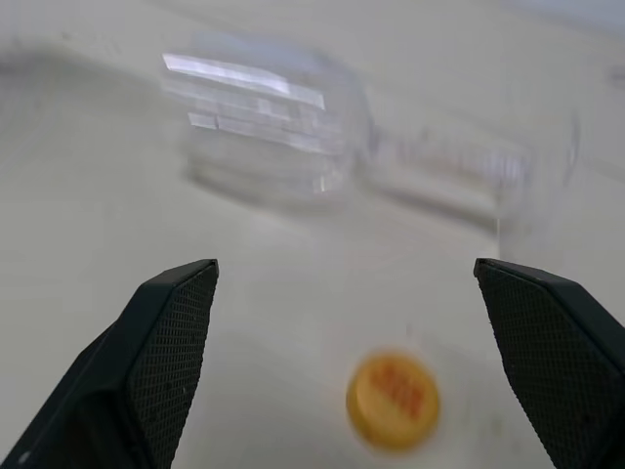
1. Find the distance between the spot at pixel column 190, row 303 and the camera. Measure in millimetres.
83
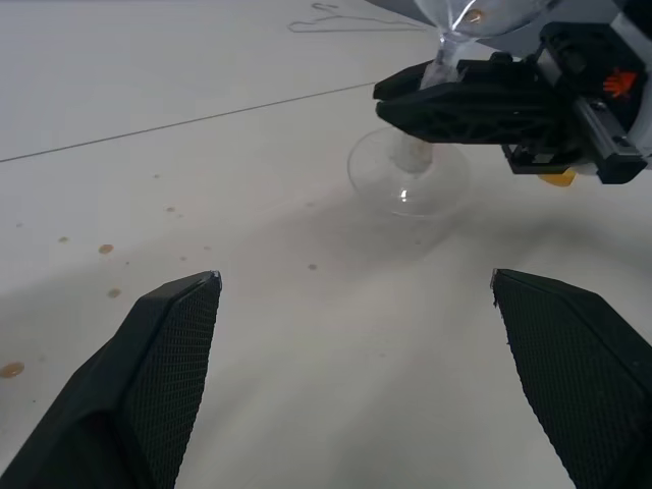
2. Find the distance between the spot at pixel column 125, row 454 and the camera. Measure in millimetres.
60
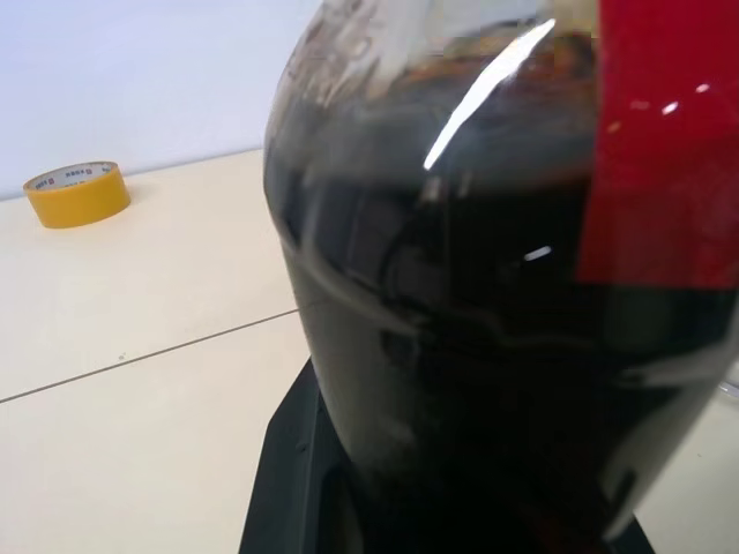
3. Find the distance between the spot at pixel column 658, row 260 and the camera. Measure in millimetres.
85
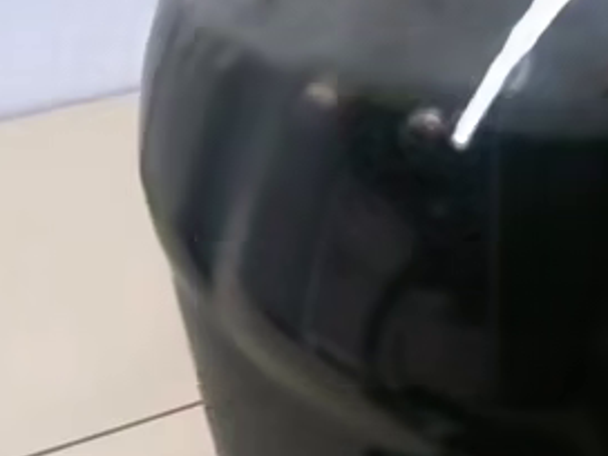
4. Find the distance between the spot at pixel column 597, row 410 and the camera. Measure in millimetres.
71
